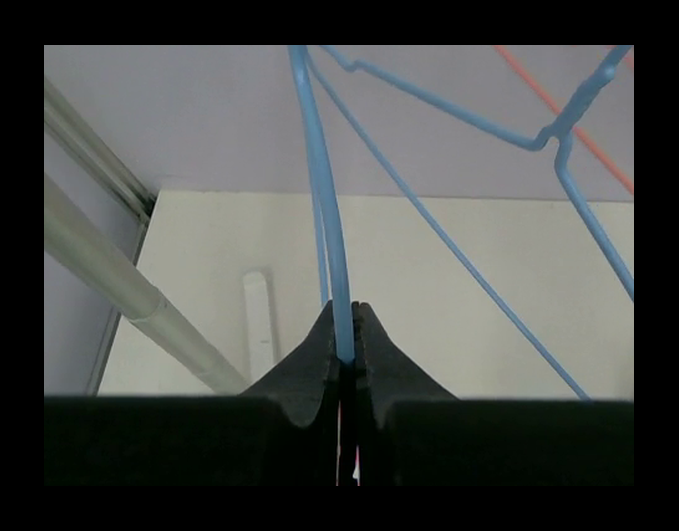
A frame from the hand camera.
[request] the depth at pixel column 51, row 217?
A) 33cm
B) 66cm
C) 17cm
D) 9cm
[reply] C
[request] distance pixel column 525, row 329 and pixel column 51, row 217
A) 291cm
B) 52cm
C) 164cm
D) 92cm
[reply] B
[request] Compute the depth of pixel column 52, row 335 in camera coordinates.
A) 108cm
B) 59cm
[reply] B
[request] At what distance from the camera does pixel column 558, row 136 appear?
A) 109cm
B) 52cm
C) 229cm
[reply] B
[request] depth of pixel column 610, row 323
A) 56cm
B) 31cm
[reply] A
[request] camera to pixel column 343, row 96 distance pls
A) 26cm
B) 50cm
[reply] B
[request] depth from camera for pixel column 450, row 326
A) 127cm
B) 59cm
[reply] B
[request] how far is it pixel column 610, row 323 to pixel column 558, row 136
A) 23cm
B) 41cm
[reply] A
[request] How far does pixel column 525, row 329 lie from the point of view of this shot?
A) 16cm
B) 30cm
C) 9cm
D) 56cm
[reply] D
